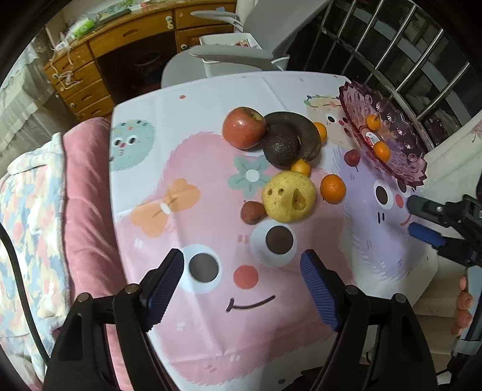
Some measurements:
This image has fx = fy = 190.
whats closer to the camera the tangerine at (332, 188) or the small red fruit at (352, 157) tangerine
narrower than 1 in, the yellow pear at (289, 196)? No
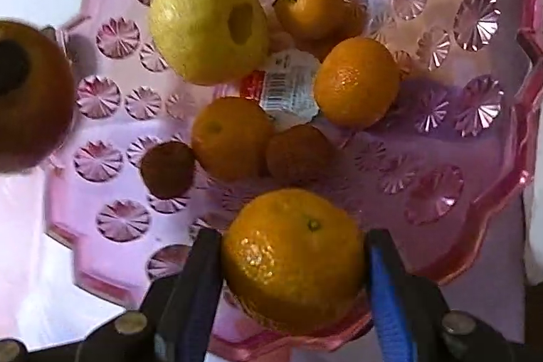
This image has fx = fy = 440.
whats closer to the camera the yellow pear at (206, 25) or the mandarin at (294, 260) mandarin
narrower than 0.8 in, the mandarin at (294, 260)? No
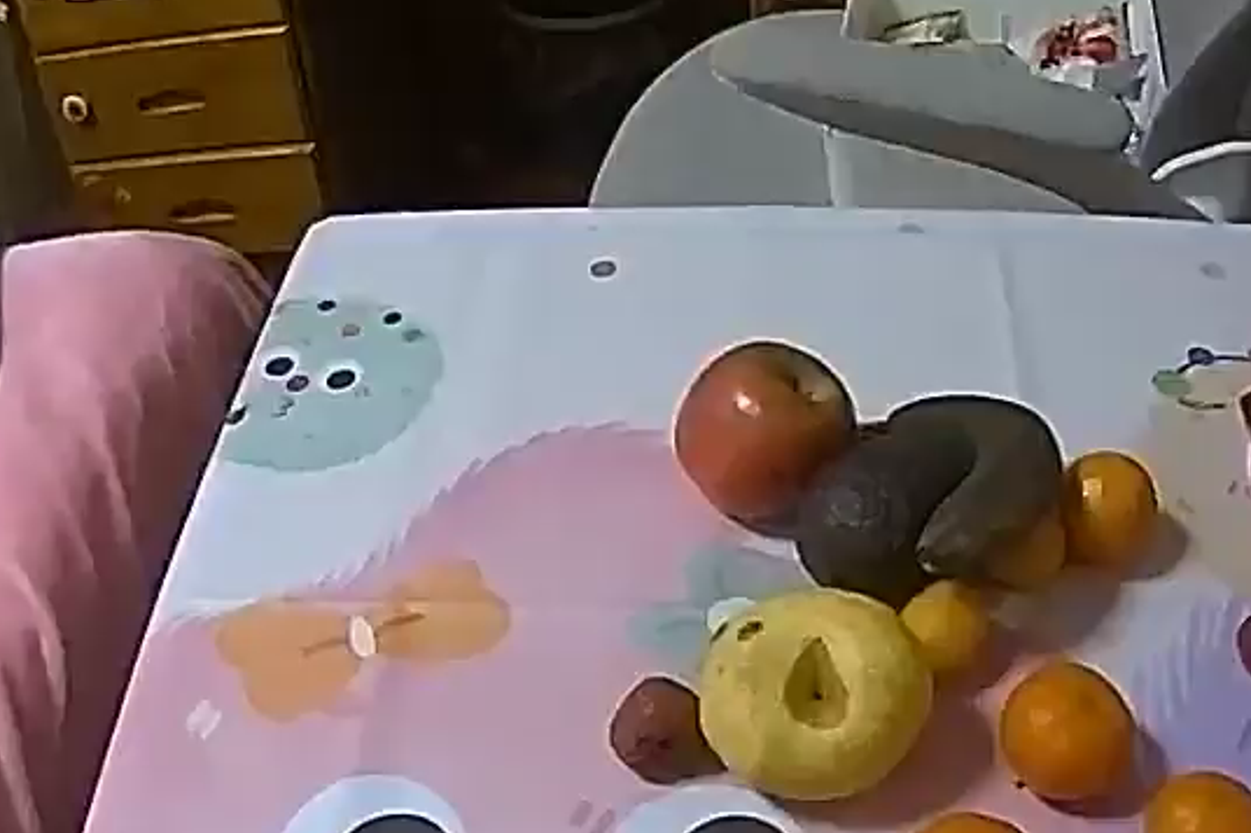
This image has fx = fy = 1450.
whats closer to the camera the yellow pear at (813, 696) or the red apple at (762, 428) yellow pear
